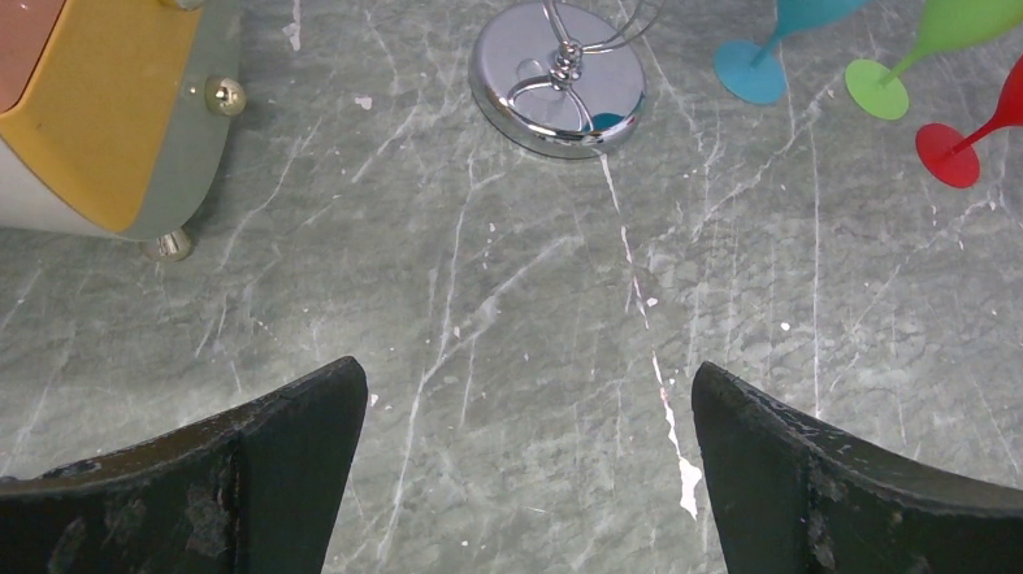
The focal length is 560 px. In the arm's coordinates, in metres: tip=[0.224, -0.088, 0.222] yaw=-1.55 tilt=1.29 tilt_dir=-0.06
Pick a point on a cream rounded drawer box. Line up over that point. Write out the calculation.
Cream rounded drawer box: pixel (120, 56)
Where the gripper would land: (449, 461)
Gap right in the picture: about -0.160 m
Gap up in the picture: about 0.140 m
Picture right, in the arm's axes = (cos(yaw), sin(yaw)) = (cos(-1.55), sin(-1.55)) = (0.021, -1.000)
Picture up, in the arm's axes = (-sin(yaw), cos(yaw)) = (1.000, 0.021)
Move = gap right * picture right + gap up * picture up = -0.160 * (0.021, -1.000) + 0.140 * (1.000, 0.021) = (0.137, 0.163) m
Target = tip + move = (0.224, -0.088) + (0.137, 0.163) = (0.361, 0.075) m
Length of the move = sqrt(0.137^2 + 0.163^2) = 0.213 m
Lined up already (within 0.02 m)? 0.213 >= 0.02, so no
